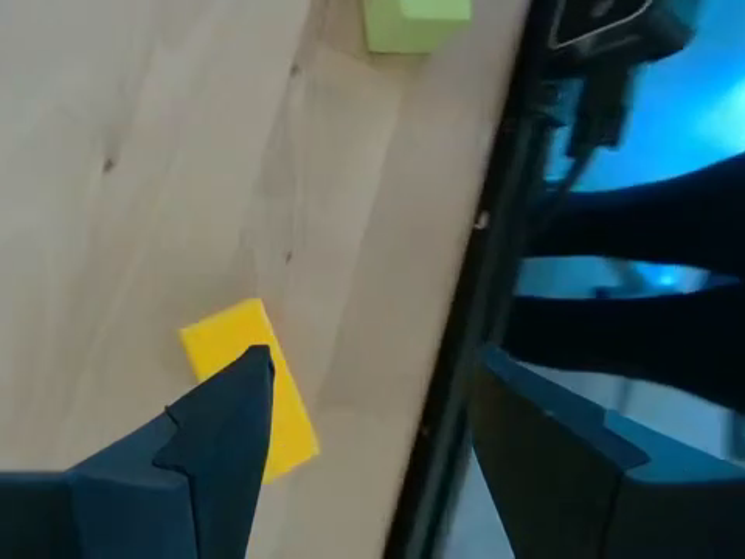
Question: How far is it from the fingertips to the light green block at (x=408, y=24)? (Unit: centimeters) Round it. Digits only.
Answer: 14

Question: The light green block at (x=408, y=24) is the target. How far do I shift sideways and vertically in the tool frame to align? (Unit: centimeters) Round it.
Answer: 2 right, 8 up

